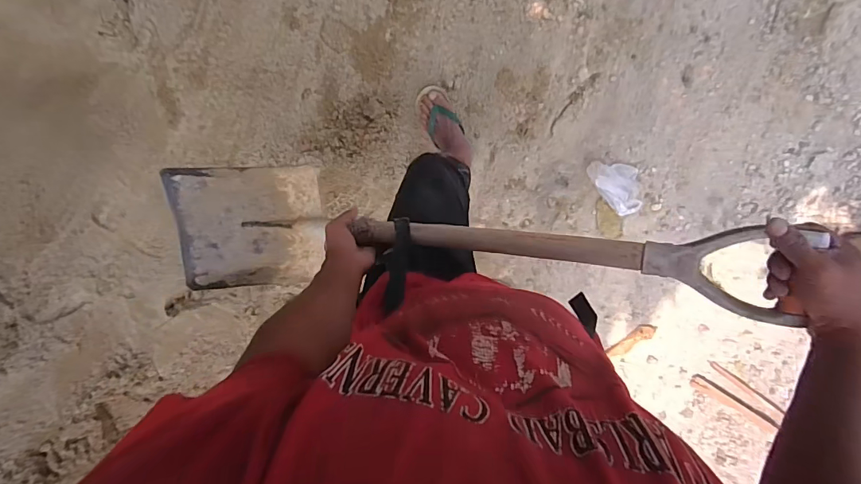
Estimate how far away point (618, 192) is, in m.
1.310
